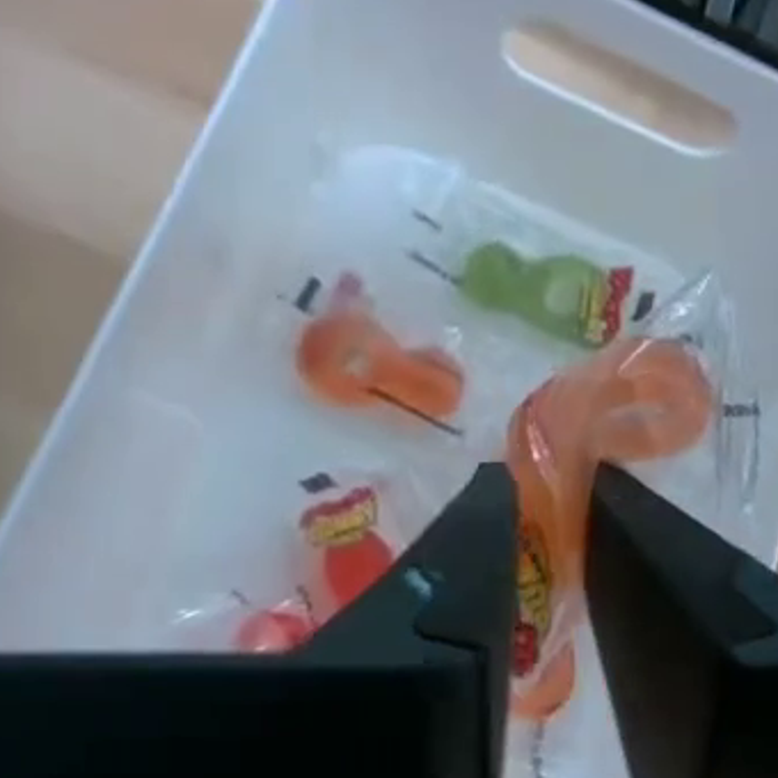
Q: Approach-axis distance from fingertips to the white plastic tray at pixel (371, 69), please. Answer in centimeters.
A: About 9.8 centimetres, forward only.
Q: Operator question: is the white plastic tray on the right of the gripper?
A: no
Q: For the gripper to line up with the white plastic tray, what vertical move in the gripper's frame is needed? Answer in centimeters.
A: About 6.1 centimetres up.
